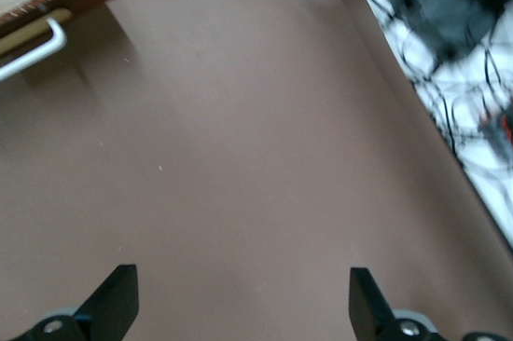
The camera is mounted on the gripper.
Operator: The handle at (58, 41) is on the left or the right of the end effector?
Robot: My answer: left.
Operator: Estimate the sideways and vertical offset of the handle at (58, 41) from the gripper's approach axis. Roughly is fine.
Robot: It's 25 centimeters to the left and 16 centimeters up.
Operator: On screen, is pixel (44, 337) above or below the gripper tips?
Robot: In the image, pixel (44, 337) is below the gripper tips.
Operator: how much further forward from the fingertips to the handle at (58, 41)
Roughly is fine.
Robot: Close to 31 centimeters.
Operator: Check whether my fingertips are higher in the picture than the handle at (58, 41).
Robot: No.
